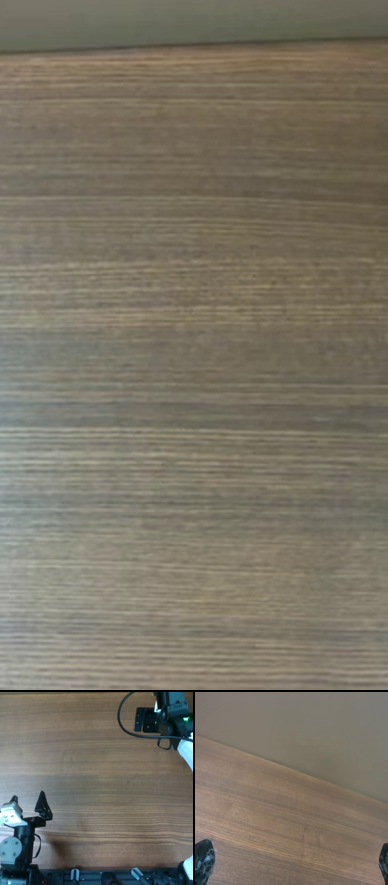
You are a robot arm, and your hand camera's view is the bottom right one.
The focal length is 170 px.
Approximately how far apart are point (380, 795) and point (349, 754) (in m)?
0.220

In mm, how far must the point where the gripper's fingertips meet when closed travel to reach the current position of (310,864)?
240

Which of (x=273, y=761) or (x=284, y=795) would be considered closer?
(x=284, y=795)

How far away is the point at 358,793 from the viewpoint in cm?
65.4

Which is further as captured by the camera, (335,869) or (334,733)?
(334,733)

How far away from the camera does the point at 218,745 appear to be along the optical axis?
1.915ft

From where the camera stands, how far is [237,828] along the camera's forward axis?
0.324 metres

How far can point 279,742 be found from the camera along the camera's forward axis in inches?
23.71

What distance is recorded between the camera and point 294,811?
427 millimetres

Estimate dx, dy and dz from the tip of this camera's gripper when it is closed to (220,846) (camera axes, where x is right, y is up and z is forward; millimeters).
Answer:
(-116, -59, 188)

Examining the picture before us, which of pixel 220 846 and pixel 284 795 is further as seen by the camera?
pixel 284 795

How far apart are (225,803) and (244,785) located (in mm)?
87

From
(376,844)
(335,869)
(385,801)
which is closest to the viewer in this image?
(335,869)

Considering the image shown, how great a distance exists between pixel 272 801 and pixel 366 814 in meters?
0.308

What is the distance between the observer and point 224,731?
597mm

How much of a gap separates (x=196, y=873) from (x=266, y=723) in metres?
0.555

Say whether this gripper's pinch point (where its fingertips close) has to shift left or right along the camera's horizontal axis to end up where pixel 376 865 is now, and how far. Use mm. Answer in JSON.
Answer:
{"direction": "right", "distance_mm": 179}

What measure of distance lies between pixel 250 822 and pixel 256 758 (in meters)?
0.308

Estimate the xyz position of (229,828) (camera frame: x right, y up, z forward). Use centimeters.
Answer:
(-11.1, -7.2, 31.8)

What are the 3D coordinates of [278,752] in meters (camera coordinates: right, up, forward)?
(-0.044, 0.128, 0.619)

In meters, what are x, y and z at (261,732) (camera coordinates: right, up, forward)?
(-0.101, 0.188, 0.590)

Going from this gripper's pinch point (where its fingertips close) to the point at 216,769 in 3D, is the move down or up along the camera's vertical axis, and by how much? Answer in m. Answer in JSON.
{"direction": "up", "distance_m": 0.082}

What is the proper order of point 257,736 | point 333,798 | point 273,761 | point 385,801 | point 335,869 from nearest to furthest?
point 335,869
point 333,798
point 257,736
point 273,761
point 385,801

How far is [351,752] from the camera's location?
1.963 feet

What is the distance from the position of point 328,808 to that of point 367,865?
184 millimetres

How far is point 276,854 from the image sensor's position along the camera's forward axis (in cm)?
30.3

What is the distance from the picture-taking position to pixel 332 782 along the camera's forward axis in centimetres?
65.8
